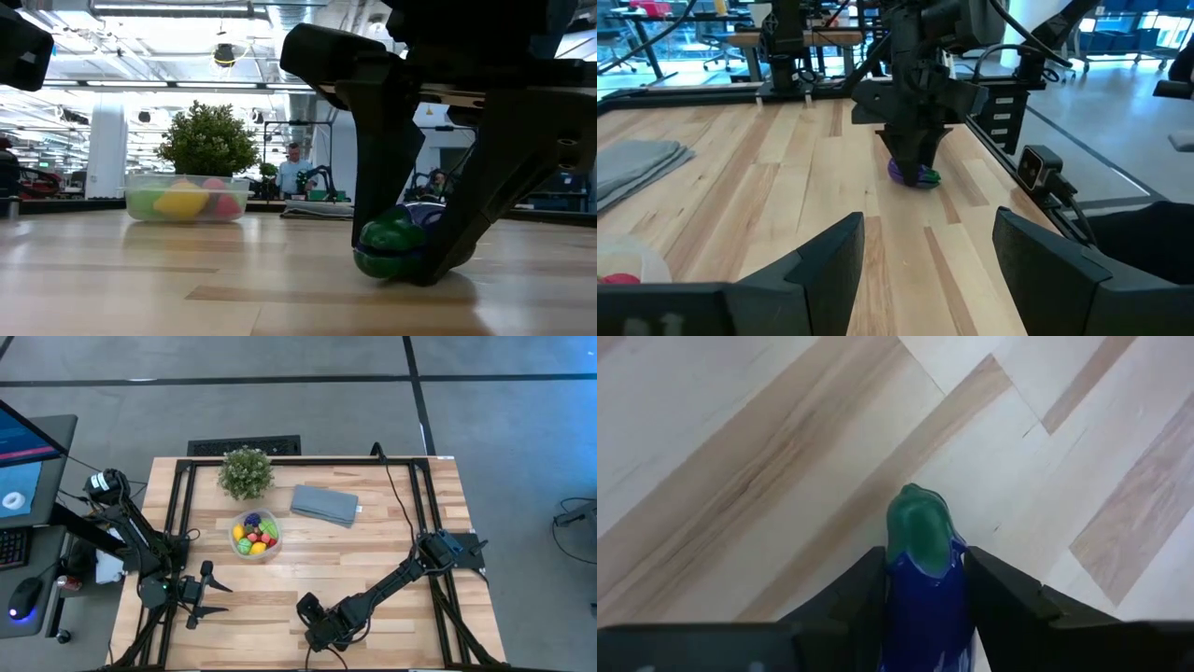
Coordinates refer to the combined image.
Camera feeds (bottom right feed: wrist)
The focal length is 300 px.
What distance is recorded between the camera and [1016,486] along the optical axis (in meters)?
0.119

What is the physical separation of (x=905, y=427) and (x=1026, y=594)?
0.210ft

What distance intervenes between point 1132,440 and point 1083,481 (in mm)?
33

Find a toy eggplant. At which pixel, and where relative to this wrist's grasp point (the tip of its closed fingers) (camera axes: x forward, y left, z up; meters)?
(922, 593), offset (-0.026, 0.003, -0.005)

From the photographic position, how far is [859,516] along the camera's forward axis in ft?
0.334

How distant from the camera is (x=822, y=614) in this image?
2.39 inches

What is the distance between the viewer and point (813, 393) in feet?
0.308

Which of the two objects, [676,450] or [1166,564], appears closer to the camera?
[676,450]

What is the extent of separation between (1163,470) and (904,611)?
0.145 metres

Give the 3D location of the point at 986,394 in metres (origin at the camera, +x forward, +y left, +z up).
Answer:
(0.111, -0.033, 0.041)

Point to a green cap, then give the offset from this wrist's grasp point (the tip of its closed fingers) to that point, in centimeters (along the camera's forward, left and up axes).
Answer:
(918, 527), offset (-2.4, 0.5, 1.3)

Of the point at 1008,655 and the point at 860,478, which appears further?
the point at 860,478

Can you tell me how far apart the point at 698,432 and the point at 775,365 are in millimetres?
30

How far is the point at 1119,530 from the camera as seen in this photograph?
13.8cm

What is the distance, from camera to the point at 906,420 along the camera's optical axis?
0.103 meters

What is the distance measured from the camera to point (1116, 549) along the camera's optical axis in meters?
0.138

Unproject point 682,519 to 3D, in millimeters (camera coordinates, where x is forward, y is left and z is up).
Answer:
(87, 62, -4)

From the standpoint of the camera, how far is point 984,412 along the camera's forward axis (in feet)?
0.366

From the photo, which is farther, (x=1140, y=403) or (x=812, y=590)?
(x=1140, y=403)
